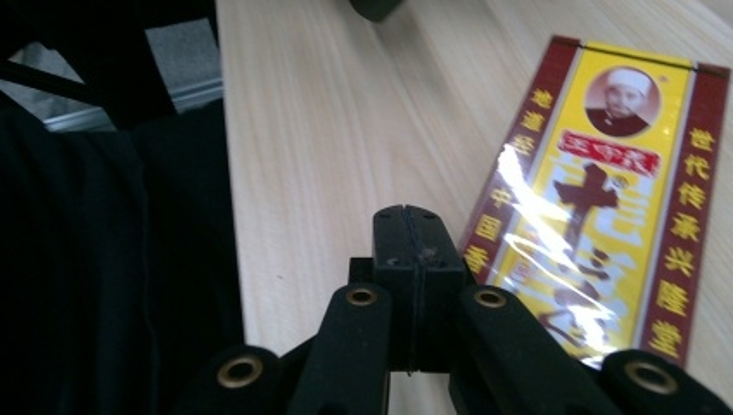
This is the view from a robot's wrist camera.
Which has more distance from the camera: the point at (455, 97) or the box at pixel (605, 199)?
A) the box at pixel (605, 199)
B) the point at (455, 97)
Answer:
B
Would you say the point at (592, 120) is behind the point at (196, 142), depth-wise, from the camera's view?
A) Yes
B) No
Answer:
B
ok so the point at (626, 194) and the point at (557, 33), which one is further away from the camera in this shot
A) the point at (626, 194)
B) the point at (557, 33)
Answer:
B
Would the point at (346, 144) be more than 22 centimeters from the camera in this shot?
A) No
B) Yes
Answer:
A
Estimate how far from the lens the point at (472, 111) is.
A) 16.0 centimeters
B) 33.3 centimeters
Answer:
A
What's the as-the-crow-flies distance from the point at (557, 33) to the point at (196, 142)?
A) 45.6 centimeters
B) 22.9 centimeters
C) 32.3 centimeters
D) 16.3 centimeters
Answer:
B
